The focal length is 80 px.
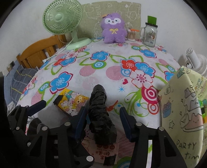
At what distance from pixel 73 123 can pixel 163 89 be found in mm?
168

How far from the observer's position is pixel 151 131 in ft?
0.212

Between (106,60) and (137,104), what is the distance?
0.613ft

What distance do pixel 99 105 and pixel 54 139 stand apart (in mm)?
80

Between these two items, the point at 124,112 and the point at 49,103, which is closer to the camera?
the point at 124,112

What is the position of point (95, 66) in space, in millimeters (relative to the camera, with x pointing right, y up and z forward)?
(-22, 73, 254)

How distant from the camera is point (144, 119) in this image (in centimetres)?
13.4

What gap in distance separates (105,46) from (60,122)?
36.7cm

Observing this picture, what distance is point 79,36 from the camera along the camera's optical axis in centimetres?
49.1

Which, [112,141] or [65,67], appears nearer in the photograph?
[112,141]

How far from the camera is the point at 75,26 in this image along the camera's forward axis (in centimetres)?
28.8

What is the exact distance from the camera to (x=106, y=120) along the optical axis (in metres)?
0.100

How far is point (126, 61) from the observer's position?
0.257 m

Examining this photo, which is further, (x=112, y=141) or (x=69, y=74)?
(x=69, y=74)

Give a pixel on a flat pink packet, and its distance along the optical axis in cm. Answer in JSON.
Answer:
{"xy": [103, 151], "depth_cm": 10.0}

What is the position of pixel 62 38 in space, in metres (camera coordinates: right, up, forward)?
(-0.307, 0.380, 0.465)

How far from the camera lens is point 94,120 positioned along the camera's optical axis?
102 mm

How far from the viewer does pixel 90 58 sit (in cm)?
29.3

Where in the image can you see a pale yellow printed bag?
[184,107]
